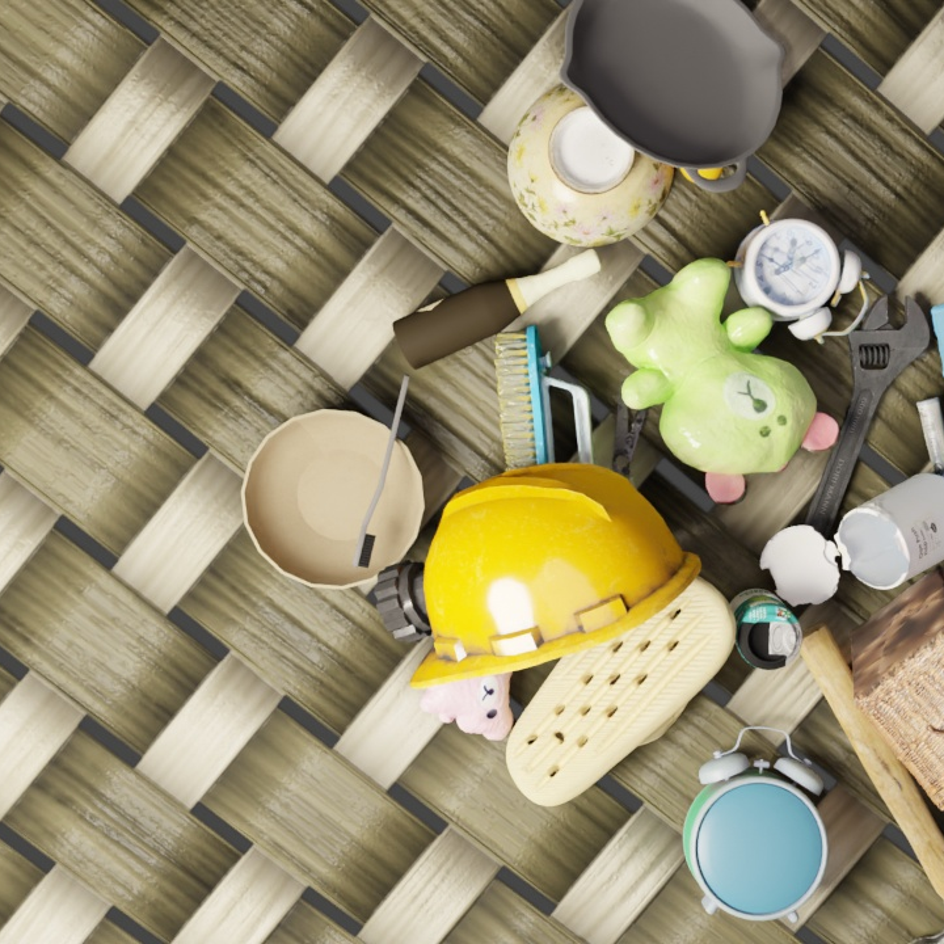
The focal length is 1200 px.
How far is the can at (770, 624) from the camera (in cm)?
103.2
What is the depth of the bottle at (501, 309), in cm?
103.0
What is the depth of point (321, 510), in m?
1.01
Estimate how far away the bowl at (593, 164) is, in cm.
101.5
